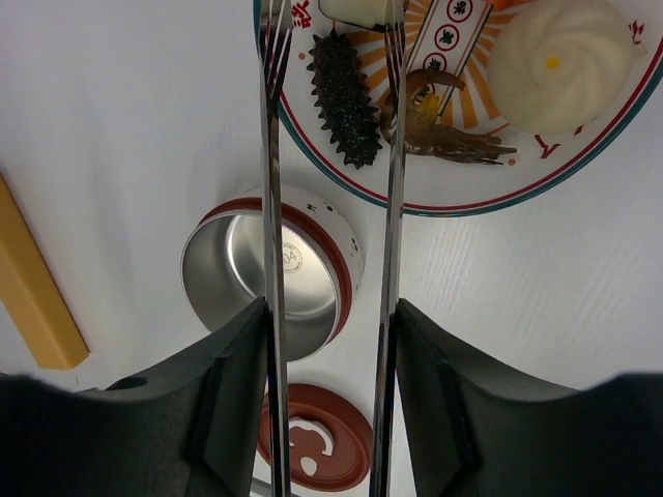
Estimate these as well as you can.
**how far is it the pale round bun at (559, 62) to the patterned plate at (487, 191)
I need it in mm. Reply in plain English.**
The distance of the pale round bun at (559, 62) from the patterned plate at (487, 191) is about 74mm.

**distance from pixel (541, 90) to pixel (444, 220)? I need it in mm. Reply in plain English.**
A straight line from pixel (541, 90) to pixel (444, 220) would be 98mm long.

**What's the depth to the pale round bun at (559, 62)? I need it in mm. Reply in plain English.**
From the viewpoint of this photo, the pale round bun at (559, 62) is 167mm away.

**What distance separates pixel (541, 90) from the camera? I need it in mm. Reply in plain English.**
Looking through the camera, pixel (541, 90) is about 175mm away.

